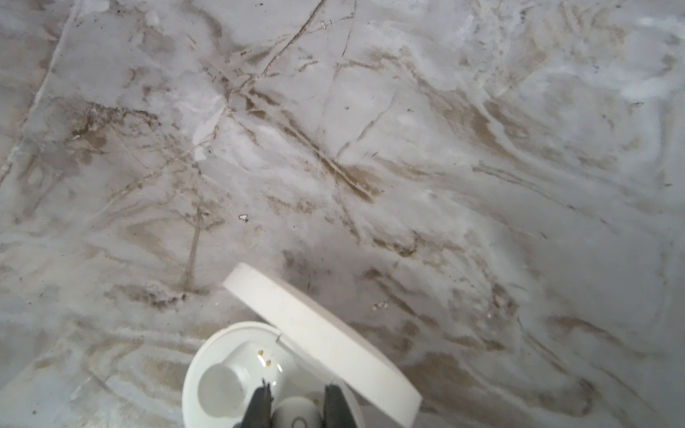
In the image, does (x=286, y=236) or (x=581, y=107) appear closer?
(x=286, y=236)

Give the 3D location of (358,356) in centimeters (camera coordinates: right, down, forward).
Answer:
(0.3, 3.0, 7.6)

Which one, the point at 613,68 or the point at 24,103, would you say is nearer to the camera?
the point at 24,103

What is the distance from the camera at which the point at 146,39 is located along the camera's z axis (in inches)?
6.59

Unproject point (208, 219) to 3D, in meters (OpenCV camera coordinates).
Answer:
(-0.058, 0.002, 0.137)

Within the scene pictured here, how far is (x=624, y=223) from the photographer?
0.15m

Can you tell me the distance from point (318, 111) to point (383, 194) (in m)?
0.05

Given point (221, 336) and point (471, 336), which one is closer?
point (221, 336)

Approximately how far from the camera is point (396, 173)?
0.15m

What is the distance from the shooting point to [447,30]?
18.2 cm

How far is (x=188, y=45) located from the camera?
0.17m

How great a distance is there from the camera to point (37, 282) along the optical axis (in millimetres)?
122

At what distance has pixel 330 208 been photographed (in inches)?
5.65

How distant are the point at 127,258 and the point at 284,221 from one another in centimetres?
6.7

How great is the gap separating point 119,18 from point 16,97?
0.215 ft

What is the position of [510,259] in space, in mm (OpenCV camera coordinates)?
(64, 17, 142)

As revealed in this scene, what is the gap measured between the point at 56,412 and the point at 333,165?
0.452ft

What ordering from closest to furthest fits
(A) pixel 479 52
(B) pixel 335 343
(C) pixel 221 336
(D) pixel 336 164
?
(B) pixel 335 343 → (C) pixel 221 336 → (D) pixel 336 164 → (A) pixel 479 52

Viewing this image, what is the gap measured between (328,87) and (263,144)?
0.140 ft

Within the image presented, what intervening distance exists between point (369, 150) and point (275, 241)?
57 mm

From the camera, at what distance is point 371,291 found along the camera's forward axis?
0.13m

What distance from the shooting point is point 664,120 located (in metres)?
0.17

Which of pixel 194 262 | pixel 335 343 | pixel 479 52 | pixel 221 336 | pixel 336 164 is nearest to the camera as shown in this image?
pixel 335 343
